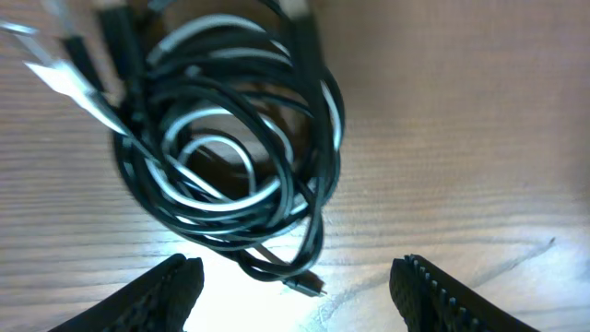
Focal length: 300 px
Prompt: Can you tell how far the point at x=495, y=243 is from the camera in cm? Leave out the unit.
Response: 22.1

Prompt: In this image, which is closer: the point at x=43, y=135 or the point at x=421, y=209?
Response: point at x=43, y=135

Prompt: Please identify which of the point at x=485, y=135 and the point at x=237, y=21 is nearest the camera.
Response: point at x=237, y=21

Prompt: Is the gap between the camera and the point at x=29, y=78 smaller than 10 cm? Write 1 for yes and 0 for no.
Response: 0

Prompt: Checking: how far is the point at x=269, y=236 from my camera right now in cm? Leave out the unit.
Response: 16.2

